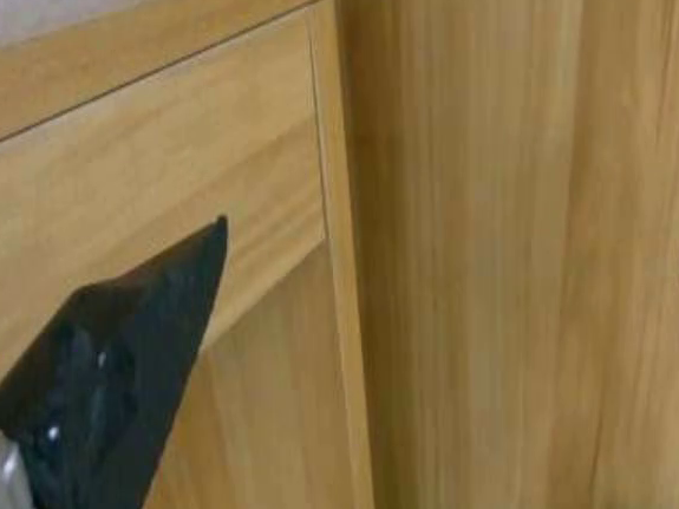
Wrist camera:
How far away does pixel (x=6, y=73) sit from the point where this was shot? -> 165mm
Which sits in front relative to the camera, pixel (x=343, y=379) or pixel (x=253, y=256)? -> pixel (x=253, y=256)
Length of the straight line joining pixel (x=343, y=379) and pixel (x=253, y=256)? -> 144mm
Estimate depth: pixel (x=471, y=170). -> 375mm
Tell me how far into the scene pixel (x=559, y=28) sits, measured from the camera. -> 307mm
Seen from the camera, which is farther off, pixel (x=308, y=72) or pixel (x=607, y=463)? -> pixel (x=607, y=463)
Distance between pixel (x=6, y=73) and pixel (x=471, y=170) please -> 274mm
